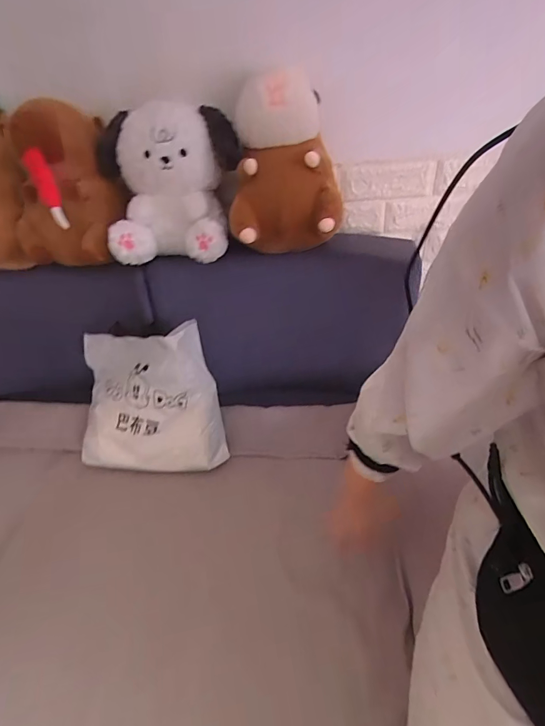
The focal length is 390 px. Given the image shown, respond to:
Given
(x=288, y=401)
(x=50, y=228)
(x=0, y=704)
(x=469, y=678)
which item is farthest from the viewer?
(x=288, y=401)

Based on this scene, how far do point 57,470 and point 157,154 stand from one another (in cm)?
70.2

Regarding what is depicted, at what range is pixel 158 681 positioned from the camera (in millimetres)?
571

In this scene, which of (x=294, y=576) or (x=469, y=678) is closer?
(x=469, y=678)

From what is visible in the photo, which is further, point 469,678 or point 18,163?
point 18,163

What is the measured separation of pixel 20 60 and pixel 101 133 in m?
0.166

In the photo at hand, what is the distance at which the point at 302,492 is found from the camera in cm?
74.6

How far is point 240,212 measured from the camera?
0.675 m

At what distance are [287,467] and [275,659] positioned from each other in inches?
12.76

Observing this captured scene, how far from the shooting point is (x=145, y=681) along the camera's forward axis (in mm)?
571

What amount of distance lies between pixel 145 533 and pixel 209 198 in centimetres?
63.2

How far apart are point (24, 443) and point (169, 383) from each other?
0.463m

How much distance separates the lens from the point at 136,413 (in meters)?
0.782

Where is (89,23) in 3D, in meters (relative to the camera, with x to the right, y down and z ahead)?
(-0.237, -0.439, 0.500)

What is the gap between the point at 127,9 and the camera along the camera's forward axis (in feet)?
1.480

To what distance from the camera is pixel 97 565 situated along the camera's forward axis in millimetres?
651

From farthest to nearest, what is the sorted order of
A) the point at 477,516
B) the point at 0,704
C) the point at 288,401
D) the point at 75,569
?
the point at 288,401
the point at 75,569
the point at 0,704
the point at 477,516

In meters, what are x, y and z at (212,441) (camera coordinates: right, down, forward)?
(-0.126, 0.164, 0.807)

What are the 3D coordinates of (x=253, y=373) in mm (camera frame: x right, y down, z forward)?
(-46, 26, 932)

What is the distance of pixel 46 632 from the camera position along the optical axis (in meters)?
0.584

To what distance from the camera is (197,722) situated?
1.760 ft

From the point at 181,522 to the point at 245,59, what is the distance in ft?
2.743

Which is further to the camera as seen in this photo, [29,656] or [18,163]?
[18,163]
